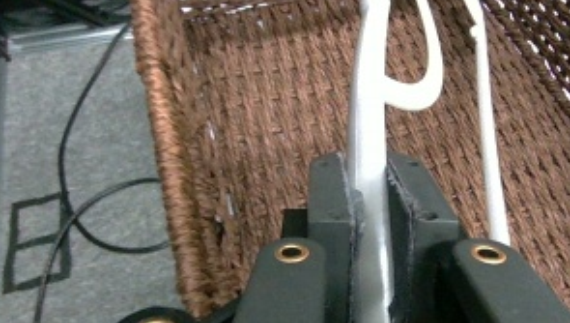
(1) Point to the brown basket, then give the depth in cm.
Solution: (236, 113), 27.3 cm
(2) What distance separates pixel (85, 62) from pixel (8, 302) in cm? Number only.
Solution: 63.5
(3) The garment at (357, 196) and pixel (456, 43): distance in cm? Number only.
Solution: No garment in view
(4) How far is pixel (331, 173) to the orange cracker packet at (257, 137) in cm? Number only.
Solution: Can't see any orange cracker packet
